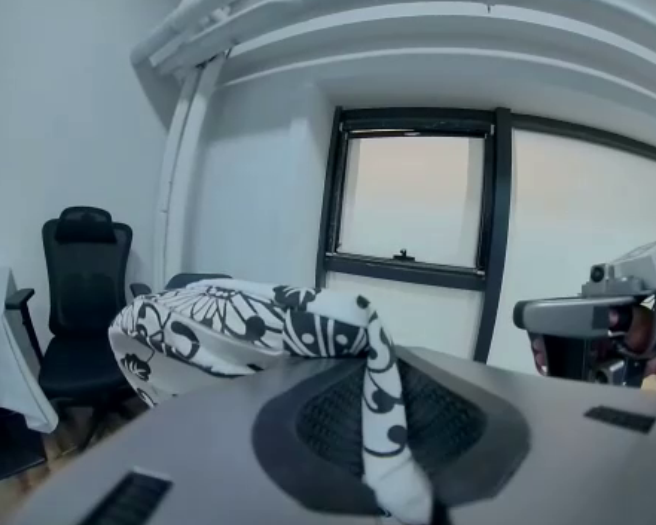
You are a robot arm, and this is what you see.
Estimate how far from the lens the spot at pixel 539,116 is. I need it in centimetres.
62.7 cm, roughly.
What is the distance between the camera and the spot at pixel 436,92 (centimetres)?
It's about 75.1 cm away.
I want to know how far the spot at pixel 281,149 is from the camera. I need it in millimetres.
It's 940 mm away.
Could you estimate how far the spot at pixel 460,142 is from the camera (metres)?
I'd estimate 0.846 m.
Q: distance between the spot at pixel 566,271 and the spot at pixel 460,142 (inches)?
Somewhere around 32.2 in.
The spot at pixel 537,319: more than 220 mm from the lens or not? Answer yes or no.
No.
